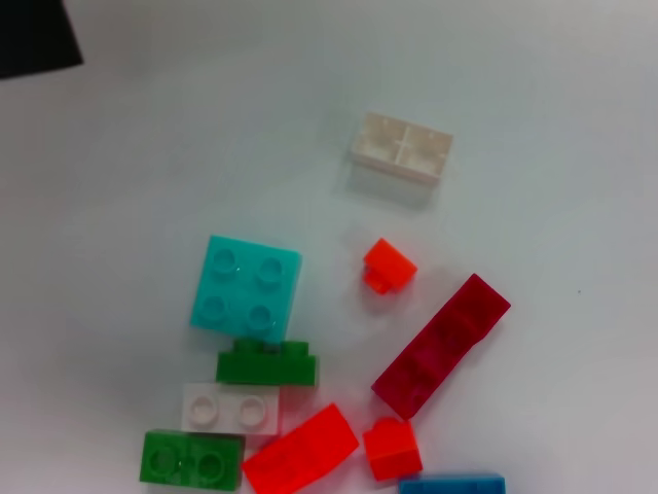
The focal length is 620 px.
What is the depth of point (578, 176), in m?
0.21
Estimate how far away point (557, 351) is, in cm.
20.1
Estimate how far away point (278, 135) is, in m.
0.22
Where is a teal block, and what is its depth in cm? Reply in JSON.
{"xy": [248, 289], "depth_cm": 20.3}
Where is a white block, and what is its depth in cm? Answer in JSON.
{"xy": [401, 149], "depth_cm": 20.4}
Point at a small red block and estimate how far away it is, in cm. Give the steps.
Position in the image: (390, 263)
Opposite edges: (366, 254), (405, 287)
Apparent span = sqrt((405 - 366)**2 + (287 - 254)**2) = 51 px
Physical span ~ 1.6 cm
Distance = focal length * physical span / apparent span = 620 * 1.6 / 51 = 19.5 cm
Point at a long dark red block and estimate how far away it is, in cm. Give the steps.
Position in the image: (441, 345)
Opposite edges: (388, 405), (492, 289)
Apparent span = sqrt((492 - 388)**2 + (405 - 289)**2) = 156 px
Physical span ~ 4.8 cm
Distance = focal length * physical span / apparent span = 620 * 4.8 / 156 = 19.1 cm
